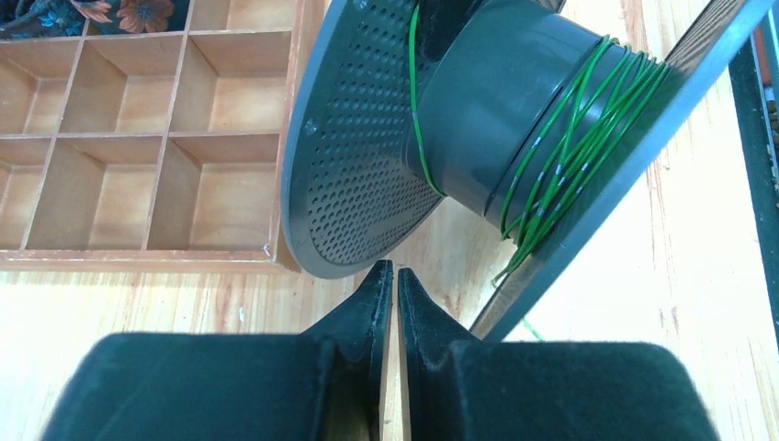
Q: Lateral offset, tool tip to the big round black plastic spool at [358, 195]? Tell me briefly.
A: 1.3 cm to the left or so.
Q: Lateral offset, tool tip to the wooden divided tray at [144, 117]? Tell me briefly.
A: 21.6 cm to the left or so.
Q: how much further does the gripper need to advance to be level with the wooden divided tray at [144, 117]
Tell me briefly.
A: Estimated 19.7 cm.
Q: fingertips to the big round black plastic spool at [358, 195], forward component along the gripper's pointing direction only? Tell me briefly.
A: Still 1.6 cm.
